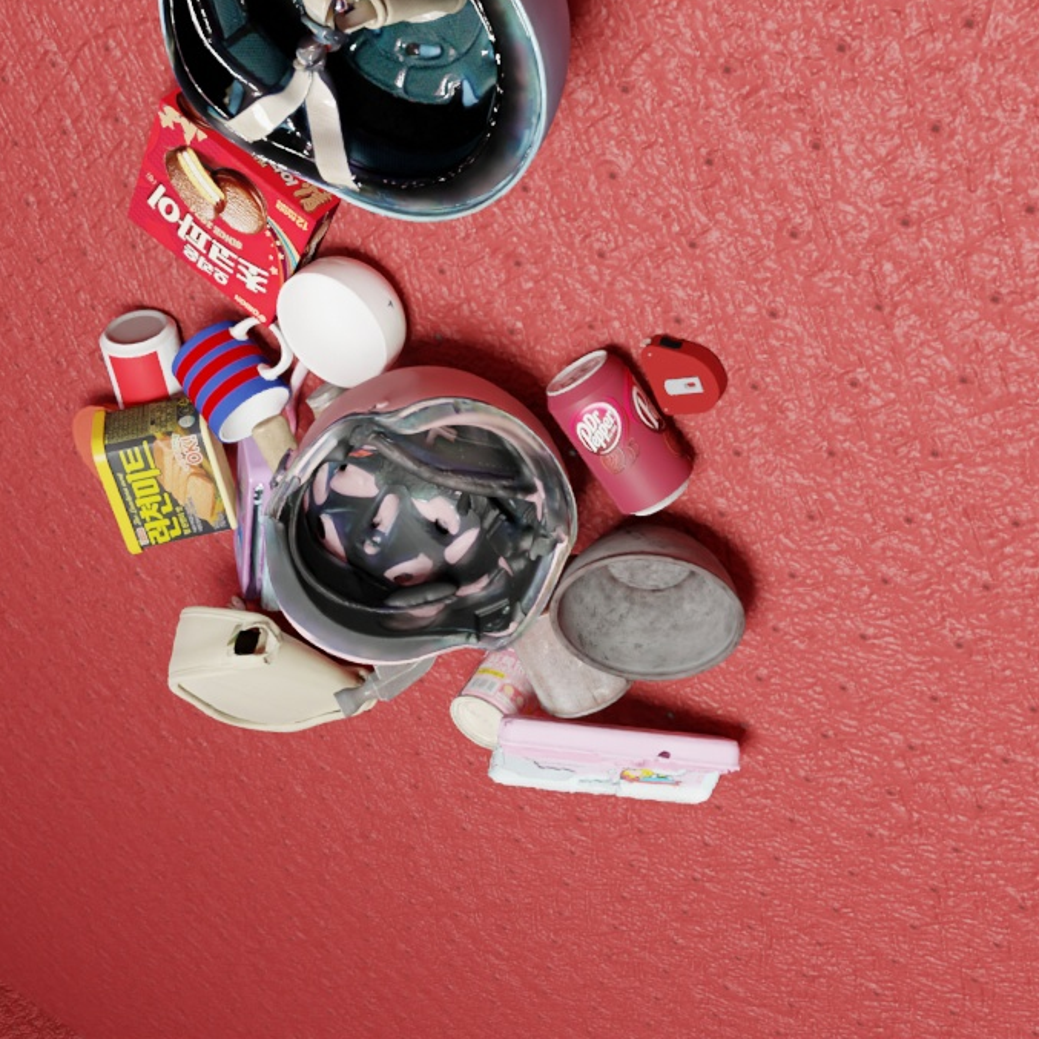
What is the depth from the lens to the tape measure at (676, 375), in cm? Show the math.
Opposite edges: (643, 375), (726, 375)
True span parallel to the image plane ≈ 5.8 cm
Span in the image = 726 - 643 = 83 px
Focal length ≈ 1410 px
Distance = focal length · true span / span in the image = 1410 · 5.8 / 83 = 98.5 cm
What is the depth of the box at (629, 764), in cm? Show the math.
Opposite edges: (492, 748), (729, 772)
True span parallel to the image plane ≈ 20.7 cm
Span in the image = √((729 - 492)² + (772 - 748)²) = 238 px
Distance = focal length · true span / span in the image = 1410 · 20.7 / 238 = 122.6 cm
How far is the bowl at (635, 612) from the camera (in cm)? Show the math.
Opposite edges: (548, 608), (744, 607)
True span parallel to the image plane ≈ 15.0 cm
Span in the image = √((744 - 548)² + (608 - 607)²) = 196 px
Distance = focal length · true span / span in the image = 1410 · 15.0 / 196 = 107.9 cm
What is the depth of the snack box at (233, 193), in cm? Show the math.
Opposite edges: (146, 141), (315, 253)
True span parallel to the image plane ≈ 16.2 cm
Span in the image = √((315 - 146)² + (253 - 141)²) = 203 px
Distance = focal length · true span / span in the image = 1410 · 16.2 / 203 = 112.5 cm
